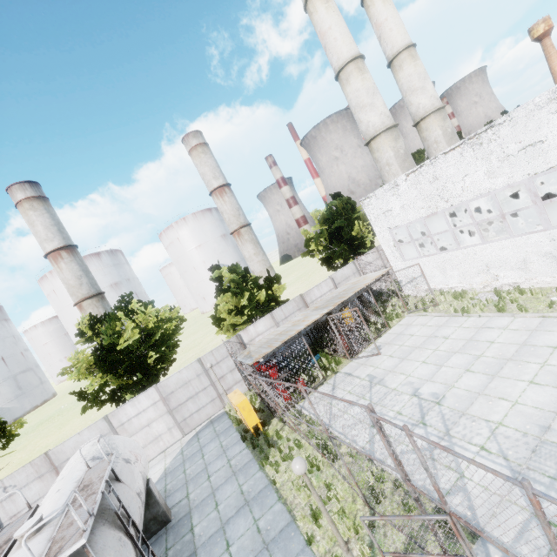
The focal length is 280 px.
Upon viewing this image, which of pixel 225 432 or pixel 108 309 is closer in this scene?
pixel 225 432

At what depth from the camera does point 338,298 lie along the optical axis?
55.2 ft

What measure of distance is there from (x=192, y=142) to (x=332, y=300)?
63.3 m

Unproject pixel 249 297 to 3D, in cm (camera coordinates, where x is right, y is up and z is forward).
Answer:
(-220, -141, 2102)

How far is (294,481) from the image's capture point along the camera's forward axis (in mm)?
9266

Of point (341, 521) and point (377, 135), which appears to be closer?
point (341, 521)

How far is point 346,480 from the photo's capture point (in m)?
8.02

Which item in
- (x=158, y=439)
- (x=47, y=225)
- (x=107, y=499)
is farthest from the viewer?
(x=47, y=225)

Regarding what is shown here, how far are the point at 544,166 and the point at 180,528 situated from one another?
65.7ft

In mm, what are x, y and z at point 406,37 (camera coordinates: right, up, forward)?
(11581, 21858, 25297)

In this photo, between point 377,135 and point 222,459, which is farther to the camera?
point 377,135

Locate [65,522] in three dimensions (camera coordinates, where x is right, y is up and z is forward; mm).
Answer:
(-5077, -5824, 6645)

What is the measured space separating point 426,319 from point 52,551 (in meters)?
17.0

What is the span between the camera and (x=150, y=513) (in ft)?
35.1

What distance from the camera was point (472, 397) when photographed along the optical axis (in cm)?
940

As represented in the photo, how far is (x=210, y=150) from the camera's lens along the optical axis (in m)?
67.2

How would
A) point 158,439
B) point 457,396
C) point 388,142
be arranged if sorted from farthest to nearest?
point 388,142 > point 158,439 > point 457,396

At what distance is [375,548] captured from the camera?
6.68m

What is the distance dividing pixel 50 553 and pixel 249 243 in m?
63.6

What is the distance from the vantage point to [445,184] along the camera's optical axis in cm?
1478

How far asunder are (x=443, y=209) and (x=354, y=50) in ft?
54.5

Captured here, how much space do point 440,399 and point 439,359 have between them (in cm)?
256

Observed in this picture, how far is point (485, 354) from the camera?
11.0 m
